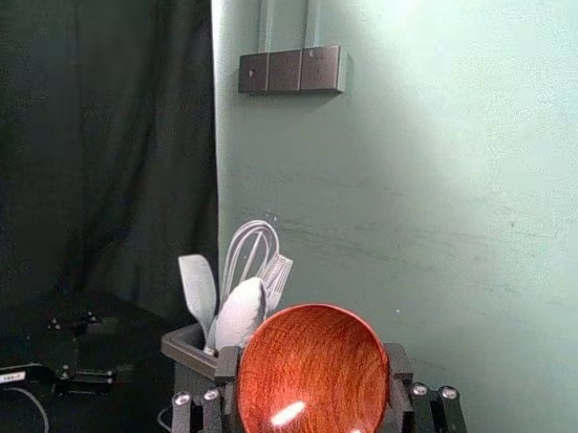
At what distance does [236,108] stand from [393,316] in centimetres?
60.6

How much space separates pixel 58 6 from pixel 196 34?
0.299 meters

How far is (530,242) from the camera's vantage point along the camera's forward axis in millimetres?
692

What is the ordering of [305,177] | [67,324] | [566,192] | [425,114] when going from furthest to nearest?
[305,177] > [425,114] > [566,192] > [67,324]

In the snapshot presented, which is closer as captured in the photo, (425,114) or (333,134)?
(425,114)

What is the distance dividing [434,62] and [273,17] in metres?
0.396

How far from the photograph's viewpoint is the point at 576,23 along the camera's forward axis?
2.059ft

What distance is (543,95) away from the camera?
2.165 feet

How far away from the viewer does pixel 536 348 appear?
703mm

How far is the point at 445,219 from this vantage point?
2.512 feet

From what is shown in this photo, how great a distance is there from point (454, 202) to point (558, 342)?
28.1 centimetres

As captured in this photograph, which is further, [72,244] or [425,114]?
[72,244]

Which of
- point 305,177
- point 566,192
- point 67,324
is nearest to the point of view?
point 67,324

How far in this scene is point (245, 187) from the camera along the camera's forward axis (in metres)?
1.028

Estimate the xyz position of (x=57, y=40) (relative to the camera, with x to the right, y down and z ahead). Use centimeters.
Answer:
(-44.2, -33.6, 76.7)

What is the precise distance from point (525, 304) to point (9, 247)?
0.941 meters

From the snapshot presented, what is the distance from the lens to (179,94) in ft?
3.148

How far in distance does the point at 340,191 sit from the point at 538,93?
1.290ft

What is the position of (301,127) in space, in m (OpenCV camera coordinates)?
(0.028, -0.199, 0.920)

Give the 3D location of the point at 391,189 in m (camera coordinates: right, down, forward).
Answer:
(0.203, -0.054, 0.818)

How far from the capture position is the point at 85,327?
47.6 cm

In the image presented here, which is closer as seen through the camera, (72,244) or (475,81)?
(475,81)

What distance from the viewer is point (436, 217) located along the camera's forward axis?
0.774m
